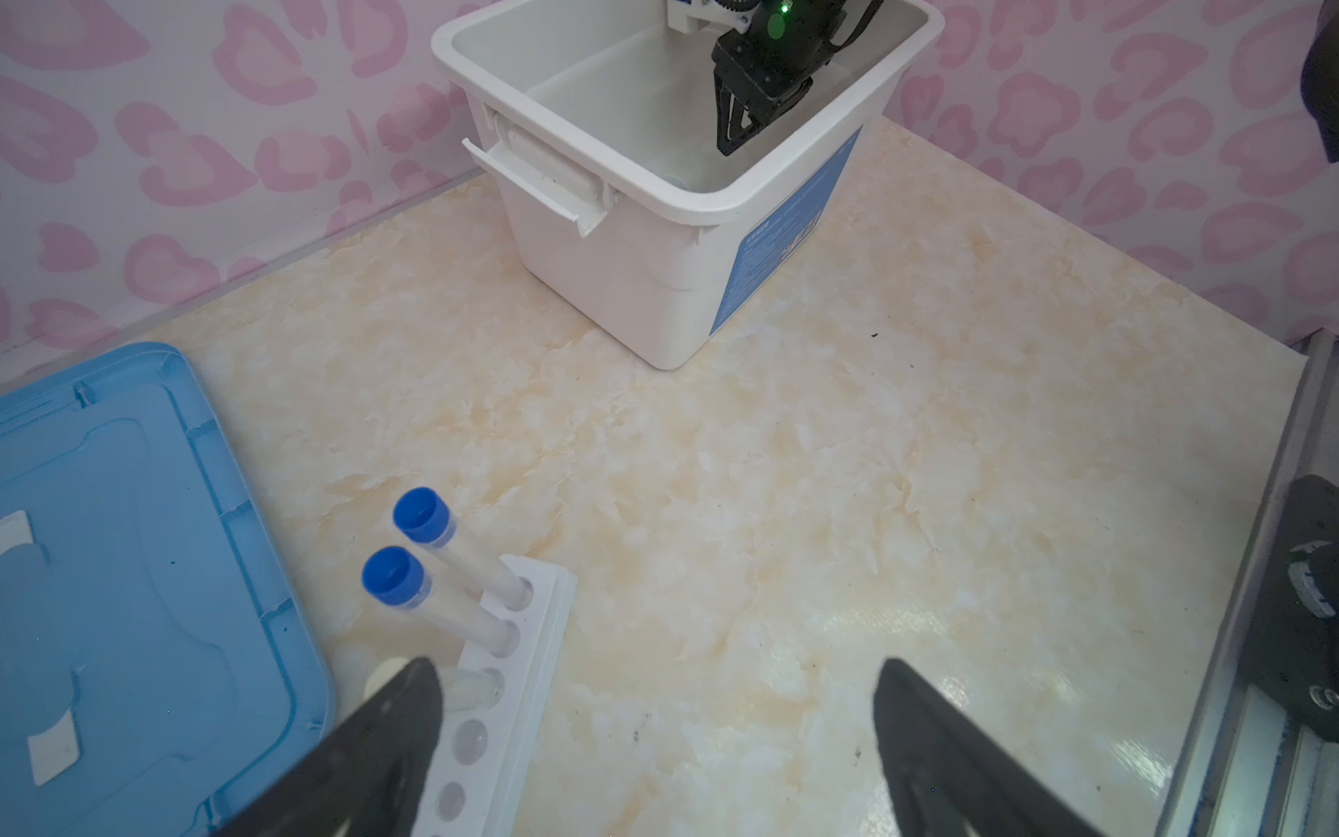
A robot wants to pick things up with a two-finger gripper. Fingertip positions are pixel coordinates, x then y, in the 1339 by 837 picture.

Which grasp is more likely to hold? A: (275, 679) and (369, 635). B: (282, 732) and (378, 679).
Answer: A

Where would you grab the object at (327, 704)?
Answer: [[279, 608], [327, 584]]

